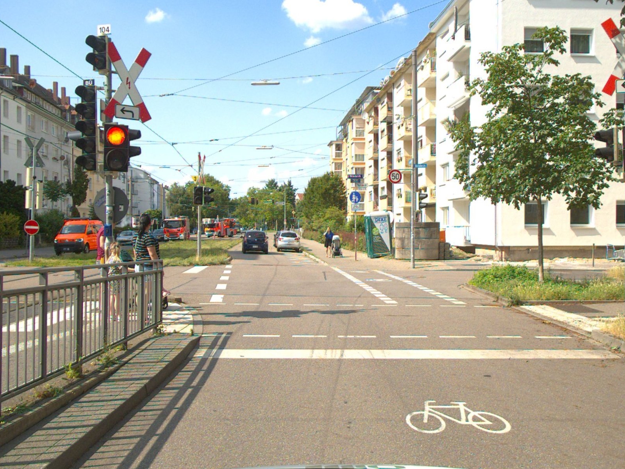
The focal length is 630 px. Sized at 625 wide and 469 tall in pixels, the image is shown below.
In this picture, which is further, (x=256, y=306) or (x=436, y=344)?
(x=256, y=306)

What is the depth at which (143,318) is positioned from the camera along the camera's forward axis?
7.85 meters

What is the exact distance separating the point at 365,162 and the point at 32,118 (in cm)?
3729

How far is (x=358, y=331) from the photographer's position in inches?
366

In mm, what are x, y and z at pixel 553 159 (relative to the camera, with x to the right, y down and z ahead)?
(5601, -1670, 14575)

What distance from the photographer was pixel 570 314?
11.1 metres

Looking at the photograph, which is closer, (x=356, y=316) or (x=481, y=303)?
(x=356, y=316)

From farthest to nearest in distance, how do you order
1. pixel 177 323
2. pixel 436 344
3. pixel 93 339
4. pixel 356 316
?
pixel 356 316, pixel 177 323, pixel 436 344, pixel 93 339

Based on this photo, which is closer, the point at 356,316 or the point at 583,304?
the point at 356,316

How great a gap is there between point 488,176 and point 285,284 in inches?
243

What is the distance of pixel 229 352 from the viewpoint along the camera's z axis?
302 inches

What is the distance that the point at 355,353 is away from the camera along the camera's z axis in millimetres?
7667

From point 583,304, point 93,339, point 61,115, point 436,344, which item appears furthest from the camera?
point 61,115

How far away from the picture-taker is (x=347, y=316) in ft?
36.1

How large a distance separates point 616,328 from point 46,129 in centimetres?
7371

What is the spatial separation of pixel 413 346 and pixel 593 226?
1071 inches

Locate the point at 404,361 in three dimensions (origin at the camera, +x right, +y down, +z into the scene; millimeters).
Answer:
(1046, 1386, 7198)

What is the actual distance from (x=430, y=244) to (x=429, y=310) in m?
18.7

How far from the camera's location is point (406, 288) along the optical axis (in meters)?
16.7

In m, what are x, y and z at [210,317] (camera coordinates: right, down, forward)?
(-1.74, 1.35, 10.84)

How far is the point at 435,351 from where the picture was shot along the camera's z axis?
25.6 ft

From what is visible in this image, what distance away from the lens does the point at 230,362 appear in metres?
7.22

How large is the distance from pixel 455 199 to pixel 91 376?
112ft
